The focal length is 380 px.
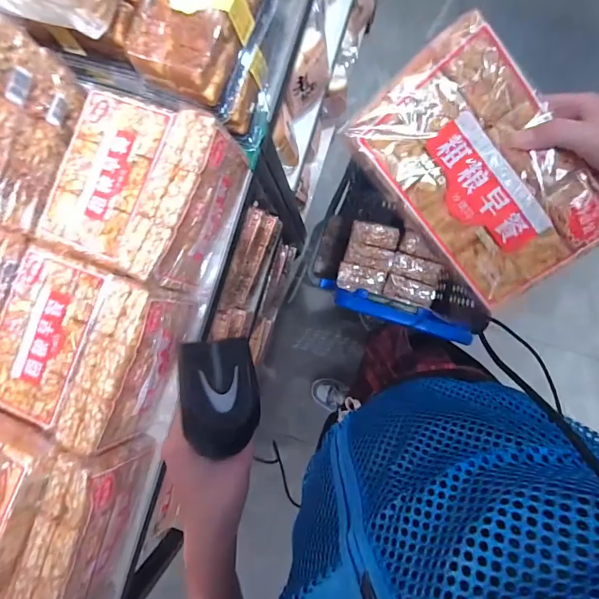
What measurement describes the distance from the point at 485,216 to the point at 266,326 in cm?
90.1

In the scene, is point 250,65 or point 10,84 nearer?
point 10,84

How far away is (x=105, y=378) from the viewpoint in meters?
0.482

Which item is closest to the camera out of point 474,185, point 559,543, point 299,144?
point 559,543

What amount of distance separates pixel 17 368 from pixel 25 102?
0.353 metres

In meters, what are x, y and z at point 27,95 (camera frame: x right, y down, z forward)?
(-0.350, -0.262, 0.468)

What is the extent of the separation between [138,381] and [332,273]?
2.300 ft

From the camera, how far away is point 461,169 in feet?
1.109

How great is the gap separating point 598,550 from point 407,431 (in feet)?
0.566

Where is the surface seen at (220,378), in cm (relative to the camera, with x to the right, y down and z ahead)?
(-7.2, 7.1, 34.1)

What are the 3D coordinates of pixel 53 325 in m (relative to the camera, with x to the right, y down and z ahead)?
(-0.339, 0.036, 0.509)

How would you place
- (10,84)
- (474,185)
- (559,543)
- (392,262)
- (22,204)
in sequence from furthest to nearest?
(392,262), (22,204), (10,84), (474,185), (559,543)

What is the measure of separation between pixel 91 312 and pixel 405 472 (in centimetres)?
42.8

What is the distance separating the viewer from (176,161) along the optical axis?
494 millimetres

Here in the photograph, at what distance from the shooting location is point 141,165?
51.1 centimetres

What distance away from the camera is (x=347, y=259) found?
1127 mm

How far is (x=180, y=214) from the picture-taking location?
48.8 cm

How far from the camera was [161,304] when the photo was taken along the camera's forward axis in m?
0.515

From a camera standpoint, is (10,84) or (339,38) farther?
(339,38)

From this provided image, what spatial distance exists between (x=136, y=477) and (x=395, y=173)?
0.555 metres

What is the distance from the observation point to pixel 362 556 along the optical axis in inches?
10.24

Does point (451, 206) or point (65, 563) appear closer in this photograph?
point (451, 206)

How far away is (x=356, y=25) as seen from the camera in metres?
1.196
